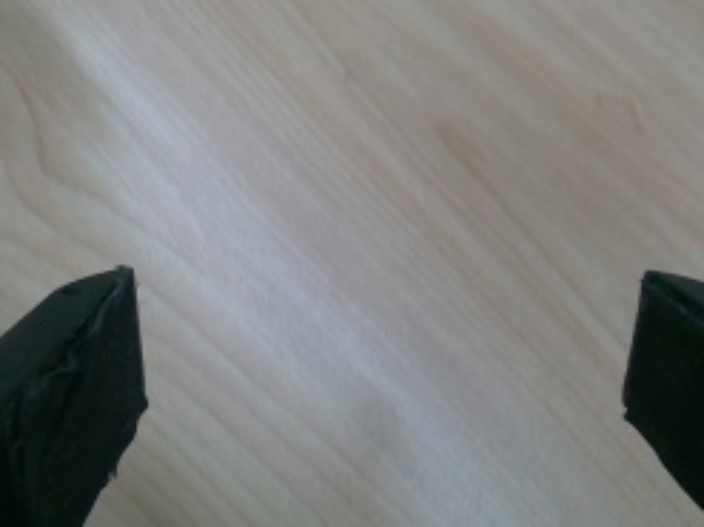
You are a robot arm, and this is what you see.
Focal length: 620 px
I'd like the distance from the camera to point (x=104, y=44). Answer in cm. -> 19.6 cm
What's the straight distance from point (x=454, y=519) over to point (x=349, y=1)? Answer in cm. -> 17.3 cm
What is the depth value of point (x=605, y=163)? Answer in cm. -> 21.8 cm
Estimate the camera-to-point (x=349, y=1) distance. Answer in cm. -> 21.9 cm
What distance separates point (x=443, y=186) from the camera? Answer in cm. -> 20.3 cm
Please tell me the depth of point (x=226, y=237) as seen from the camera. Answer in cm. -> 18.4 cm
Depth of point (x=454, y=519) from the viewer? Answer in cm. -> 17.3 cm
